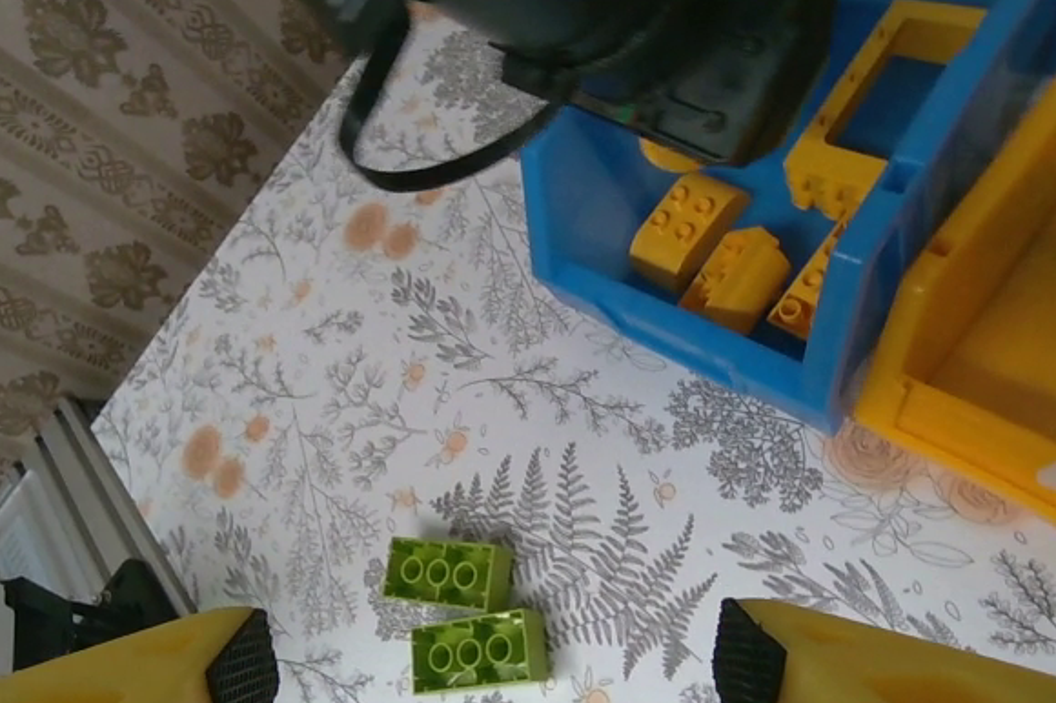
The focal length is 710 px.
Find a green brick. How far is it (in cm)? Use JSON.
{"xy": [487, 649], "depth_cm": 32.9}
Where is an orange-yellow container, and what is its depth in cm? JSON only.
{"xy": [947, 356], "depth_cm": 29.0}
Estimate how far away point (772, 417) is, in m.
0.324
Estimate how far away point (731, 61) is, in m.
0.206
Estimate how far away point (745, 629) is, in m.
0.084
